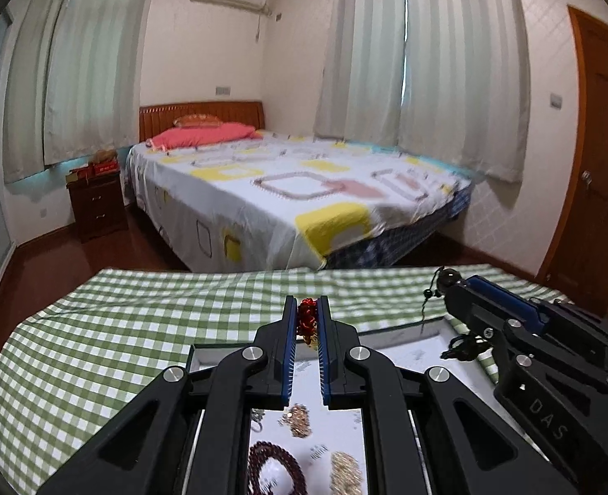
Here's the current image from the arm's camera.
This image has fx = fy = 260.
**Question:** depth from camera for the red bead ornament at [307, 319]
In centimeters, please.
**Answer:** ~11.8 cm

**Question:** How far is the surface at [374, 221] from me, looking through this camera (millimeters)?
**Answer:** ~614 mm

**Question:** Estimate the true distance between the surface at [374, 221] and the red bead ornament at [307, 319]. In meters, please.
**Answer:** ~0.535 m

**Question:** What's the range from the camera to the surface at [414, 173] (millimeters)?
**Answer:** ~1141 mm

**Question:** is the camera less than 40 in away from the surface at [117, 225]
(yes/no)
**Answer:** No

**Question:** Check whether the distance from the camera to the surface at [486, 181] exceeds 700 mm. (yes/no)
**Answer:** Yes

